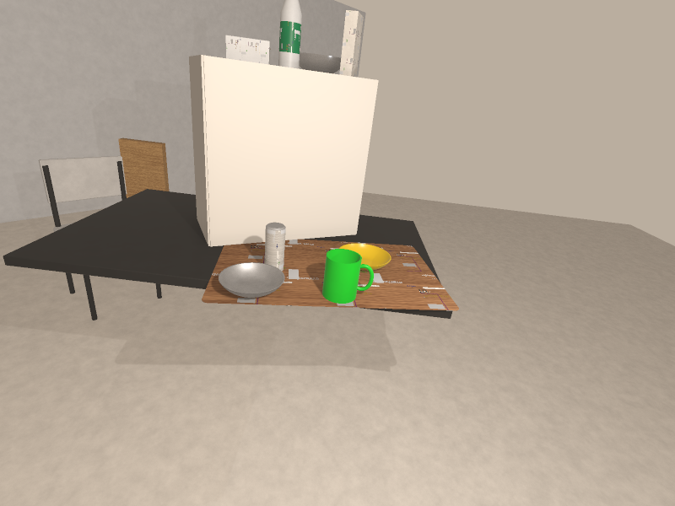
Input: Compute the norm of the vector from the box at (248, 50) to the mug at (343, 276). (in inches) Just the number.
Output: 28.1
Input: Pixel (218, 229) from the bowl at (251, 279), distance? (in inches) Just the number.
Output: 9.8
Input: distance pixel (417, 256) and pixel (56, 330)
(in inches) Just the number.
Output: 80.0
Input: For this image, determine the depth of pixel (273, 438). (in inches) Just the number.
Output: 61.1
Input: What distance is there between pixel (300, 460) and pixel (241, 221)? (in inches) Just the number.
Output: 39.9
